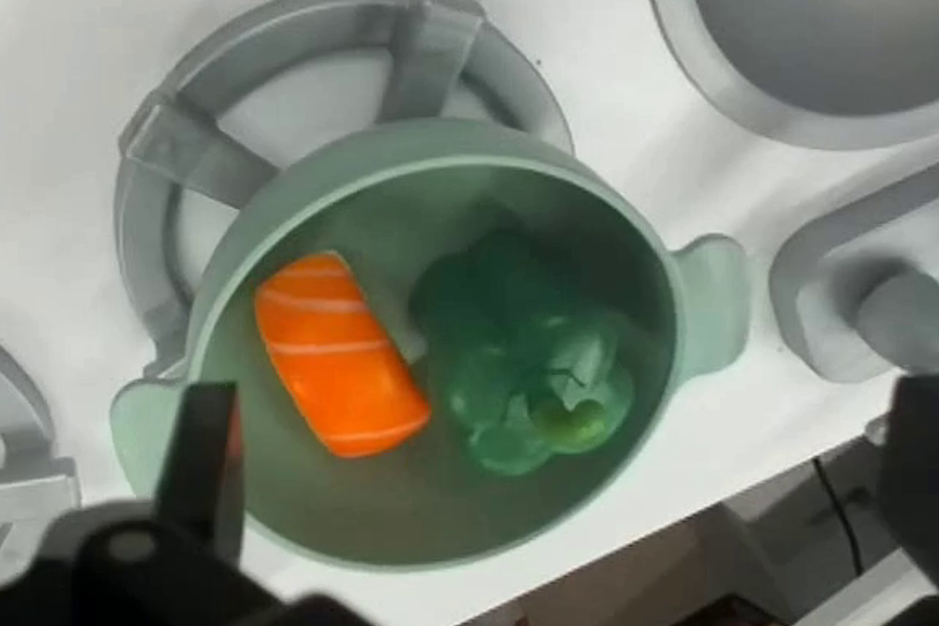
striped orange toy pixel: (x=341, y=357)
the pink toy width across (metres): not in this picture
